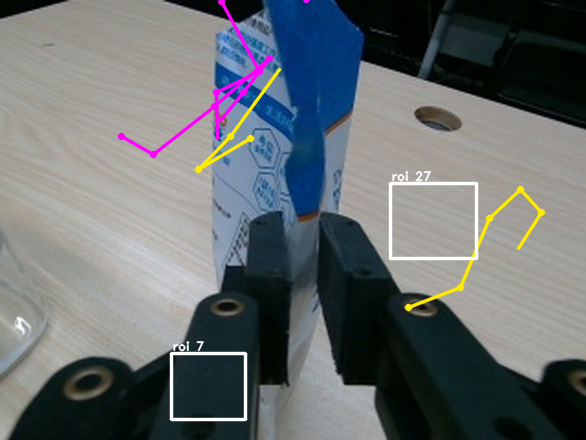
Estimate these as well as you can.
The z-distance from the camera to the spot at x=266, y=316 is 3.0 in.
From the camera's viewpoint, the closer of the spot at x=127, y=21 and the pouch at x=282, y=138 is the pouch at x=282, y=138.
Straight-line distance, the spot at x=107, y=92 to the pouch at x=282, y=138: 14.4 in.
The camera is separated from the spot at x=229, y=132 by 4.4 in.
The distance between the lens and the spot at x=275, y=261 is 3.2 in.
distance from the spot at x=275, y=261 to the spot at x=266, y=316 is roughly 0.4 in
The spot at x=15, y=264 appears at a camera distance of 9.3 in.
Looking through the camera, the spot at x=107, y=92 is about 15.3 in away.
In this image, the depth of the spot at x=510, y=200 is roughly 13.6 in.
